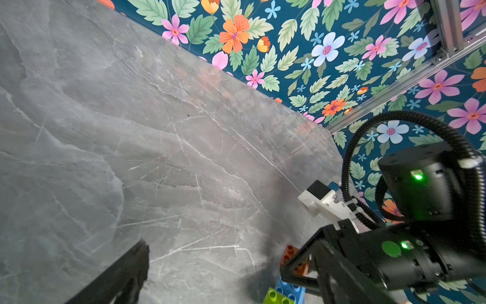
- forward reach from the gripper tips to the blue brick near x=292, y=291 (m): 0.052
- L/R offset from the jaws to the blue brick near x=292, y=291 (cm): right: 7.2
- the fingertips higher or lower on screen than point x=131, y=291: higher
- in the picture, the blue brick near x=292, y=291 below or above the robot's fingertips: below
